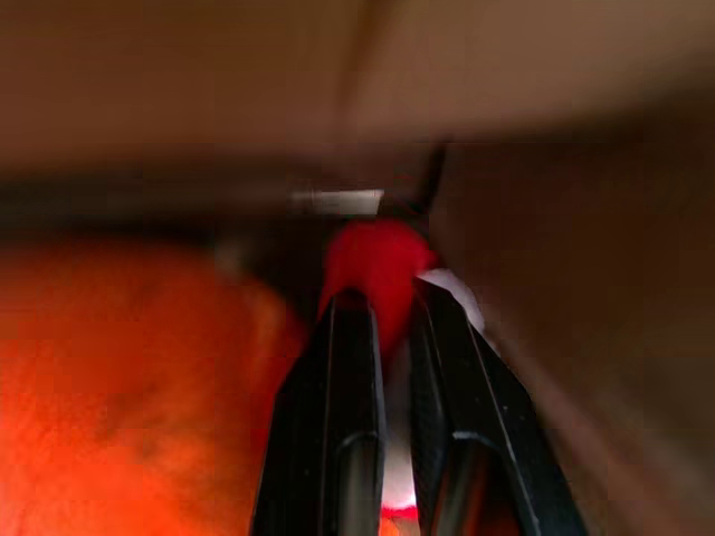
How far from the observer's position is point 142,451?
8.5 centimetres

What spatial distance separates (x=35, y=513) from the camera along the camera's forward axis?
81mm

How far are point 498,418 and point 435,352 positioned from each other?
1.4cm

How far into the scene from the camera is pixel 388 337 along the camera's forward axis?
87 millimetres

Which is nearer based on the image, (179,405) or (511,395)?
(511,395)

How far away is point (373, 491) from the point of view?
61 mm

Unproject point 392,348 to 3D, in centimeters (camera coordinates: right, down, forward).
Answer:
(0.8, 1.6, 8.6)

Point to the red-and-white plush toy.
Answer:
[374, 251]

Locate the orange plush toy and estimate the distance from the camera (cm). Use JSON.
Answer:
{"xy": [124, 381], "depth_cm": 9.0}

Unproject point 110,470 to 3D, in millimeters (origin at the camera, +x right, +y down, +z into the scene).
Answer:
(-46, 39, 84)

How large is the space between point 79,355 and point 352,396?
63mm

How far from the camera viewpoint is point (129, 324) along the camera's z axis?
97mm

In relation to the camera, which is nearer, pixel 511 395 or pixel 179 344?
pixel 511 395

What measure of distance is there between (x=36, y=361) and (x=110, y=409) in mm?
19

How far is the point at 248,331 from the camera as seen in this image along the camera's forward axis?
101 mm

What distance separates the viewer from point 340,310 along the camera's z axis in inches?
3.20

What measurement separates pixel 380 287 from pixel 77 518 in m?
0.072

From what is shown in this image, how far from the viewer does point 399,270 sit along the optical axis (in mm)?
95
